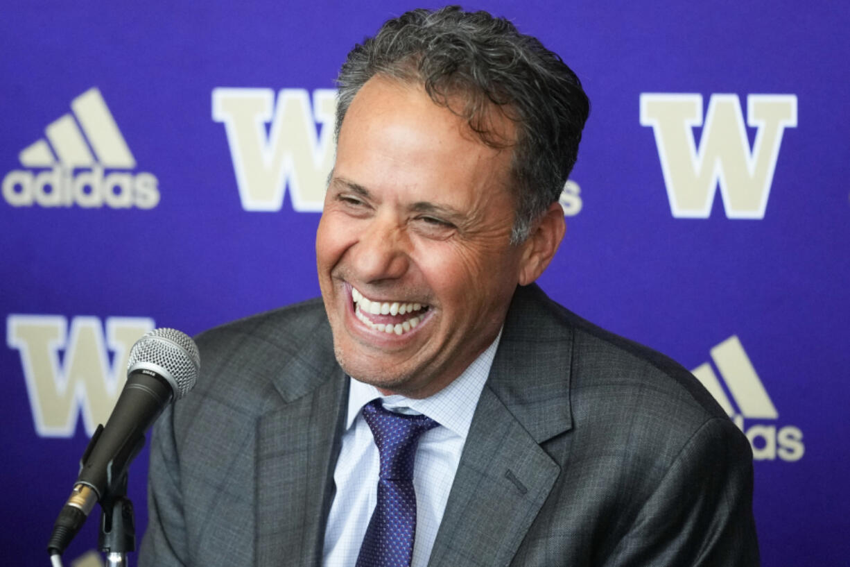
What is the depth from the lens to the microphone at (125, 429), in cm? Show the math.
Edges: (148, 332), (62, 566)
True size parallel to the image plane ~ 16.8 cm
Size in pixels = sqrt((148 - 62)**2 + (566 - 332)**2) = 249 px
Focal length ~ 5060 px
Distance from the camera = focal length * true size / size in pixels = 5060 * 16.8 / 249 = 341.4 cm
